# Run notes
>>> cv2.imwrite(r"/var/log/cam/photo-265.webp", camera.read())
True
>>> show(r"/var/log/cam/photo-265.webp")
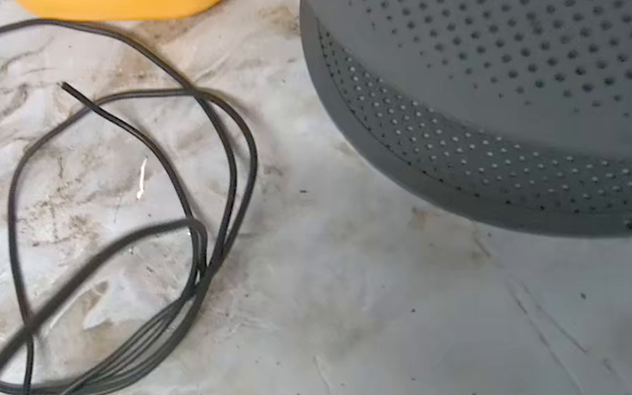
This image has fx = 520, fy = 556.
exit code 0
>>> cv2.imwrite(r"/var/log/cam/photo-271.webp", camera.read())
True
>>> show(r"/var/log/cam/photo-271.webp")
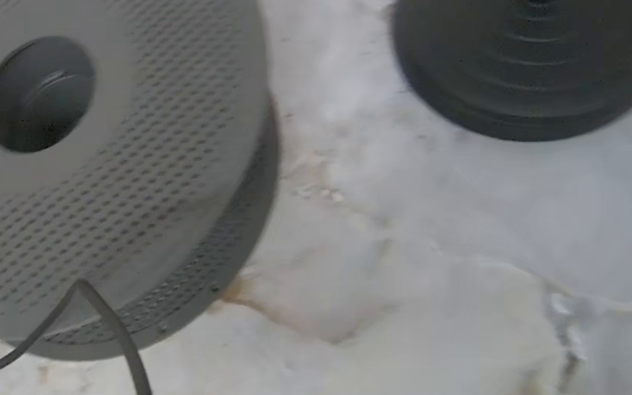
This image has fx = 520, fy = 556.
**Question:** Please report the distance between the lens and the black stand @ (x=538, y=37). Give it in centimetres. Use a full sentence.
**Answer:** The camera depth at the black stand @ (x=538, y=37) is 26.6 centimetres.

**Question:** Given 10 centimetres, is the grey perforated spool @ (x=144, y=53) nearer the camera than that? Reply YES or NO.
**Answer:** NO

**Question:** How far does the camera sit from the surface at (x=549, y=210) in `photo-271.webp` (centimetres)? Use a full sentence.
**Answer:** From where the picture was taken, the surface at (x=549, y=210) in `photo-271.webp` is about 25.3 centimetres away.

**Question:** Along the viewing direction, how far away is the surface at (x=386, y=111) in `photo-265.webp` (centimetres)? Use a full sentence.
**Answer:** The estimated depth of the surface at (x=386, y=111) in `photo-265.webp` from the camera is 22.9 centimetres.

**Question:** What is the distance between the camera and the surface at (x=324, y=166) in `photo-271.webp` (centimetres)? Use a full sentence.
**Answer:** The camera depth at the surface at (x=324, y=166) in `photo-271.webp` is 26.2 centimetres.

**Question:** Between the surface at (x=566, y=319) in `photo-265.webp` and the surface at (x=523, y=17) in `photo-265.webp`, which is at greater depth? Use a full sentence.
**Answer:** Between the surface at (x=566, y=319) in `photo-265.webp` and the surface at (x=523, y=17) in `photo-265.webp`, the more distant from the lens is the surface at (x=566, y=319) in `photo-265.webp`.

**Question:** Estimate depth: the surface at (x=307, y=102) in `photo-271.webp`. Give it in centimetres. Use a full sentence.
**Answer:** The camera is separated from the surface at (x=307, y=102) in `photo-271.webp` by 27.5 centimetres.

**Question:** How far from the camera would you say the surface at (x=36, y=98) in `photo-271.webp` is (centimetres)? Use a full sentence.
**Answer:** The camera sees the surface at (x=36, y=98) in `photo-271.webp` at a depth of 23.3 centimetres.

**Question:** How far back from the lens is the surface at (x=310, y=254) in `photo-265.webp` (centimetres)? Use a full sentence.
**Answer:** The distance from the camera to the surface at (x=310, y=254) in `photo-265.webp` is 21.5 centimetres.

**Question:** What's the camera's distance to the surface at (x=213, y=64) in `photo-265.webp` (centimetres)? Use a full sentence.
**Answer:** Measured from the camera, the surface at (x=213, y=64) in `photo-265.webp` is 24.7 centimetres away.

